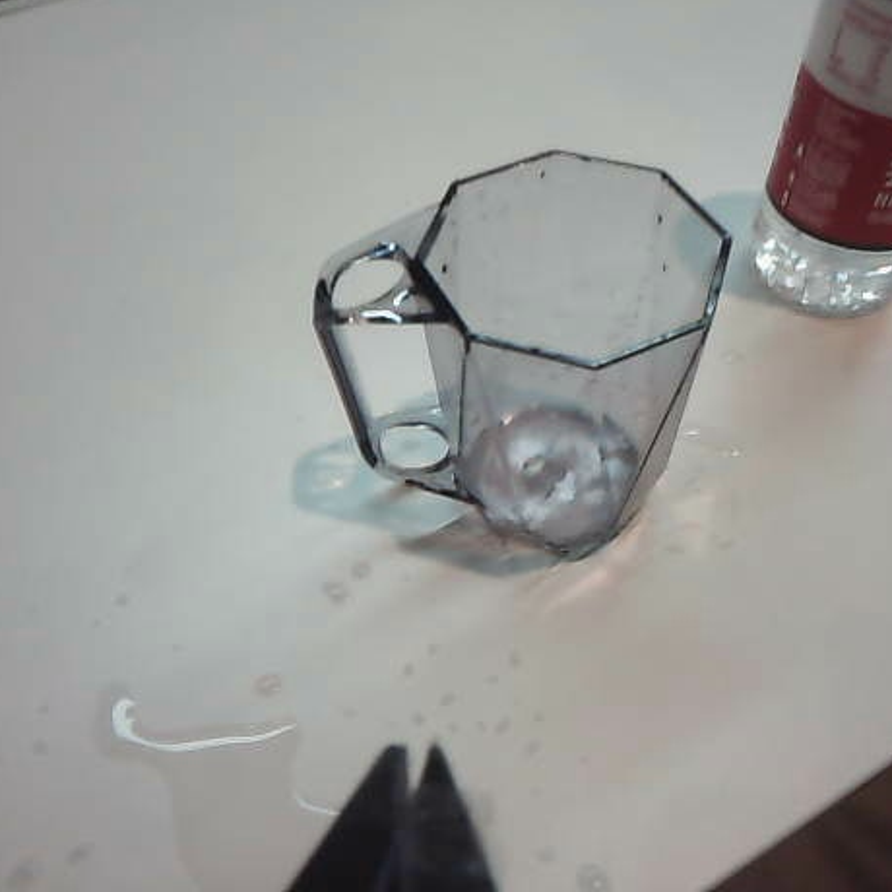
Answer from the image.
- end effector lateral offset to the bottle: 0.14 meters right
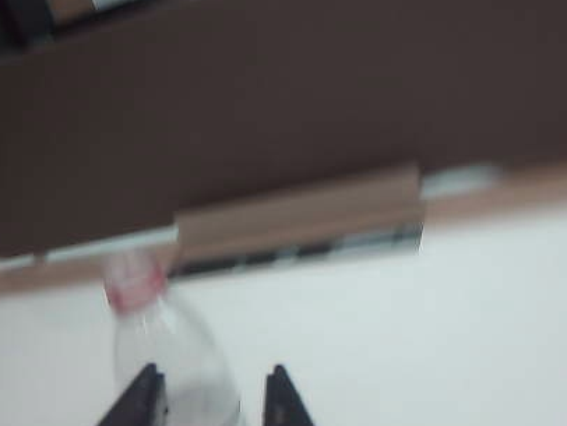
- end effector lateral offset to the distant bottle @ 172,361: 0.05 meters left
